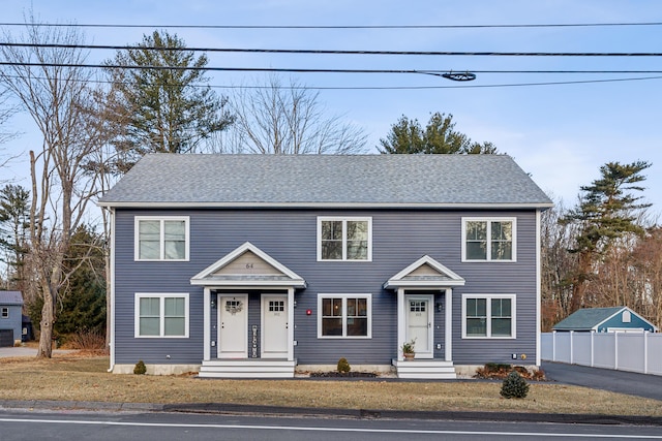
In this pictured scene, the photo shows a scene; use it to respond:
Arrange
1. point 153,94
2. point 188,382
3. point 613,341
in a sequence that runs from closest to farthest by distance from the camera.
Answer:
point 188,382 < point 613,341 < point 153,94

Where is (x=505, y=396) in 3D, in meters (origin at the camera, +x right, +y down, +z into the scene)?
(3.94, 3.98, 15.91)

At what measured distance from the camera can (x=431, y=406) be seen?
1434 cm

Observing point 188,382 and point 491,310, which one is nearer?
point 188,382

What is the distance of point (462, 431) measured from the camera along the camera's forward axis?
39.3 feet

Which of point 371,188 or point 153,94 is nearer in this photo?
point 371,188

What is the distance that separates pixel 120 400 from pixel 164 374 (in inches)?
320

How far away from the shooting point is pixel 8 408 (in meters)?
14.2

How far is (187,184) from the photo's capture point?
79.9 ft

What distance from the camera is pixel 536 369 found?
22.7 metres

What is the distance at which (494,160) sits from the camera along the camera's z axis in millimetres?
26688

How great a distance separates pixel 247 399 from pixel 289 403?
99 centimetres

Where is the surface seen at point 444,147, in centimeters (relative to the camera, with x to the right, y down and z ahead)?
(729, -473, 4531)

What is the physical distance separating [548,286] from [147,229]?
40.4 metres

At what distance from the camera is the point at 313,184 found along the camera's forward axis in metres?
24.5

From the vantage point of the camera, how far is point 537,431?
12.2 metres

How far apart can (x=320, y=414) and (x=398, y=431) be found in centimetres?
228

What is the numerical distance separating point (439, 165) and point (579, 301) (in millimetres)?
29372

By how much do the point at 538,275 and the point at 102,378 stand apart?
13984 millimetres

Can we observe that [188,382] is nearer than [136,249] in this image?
Yes

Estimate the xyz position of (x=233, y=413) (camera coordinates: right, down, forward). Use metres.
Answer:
(-1.93, 3.81, 13.88)

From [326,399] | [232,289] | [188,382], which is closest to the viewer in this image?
[326,399]

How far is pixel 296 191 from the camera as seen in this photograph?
23.9 metres
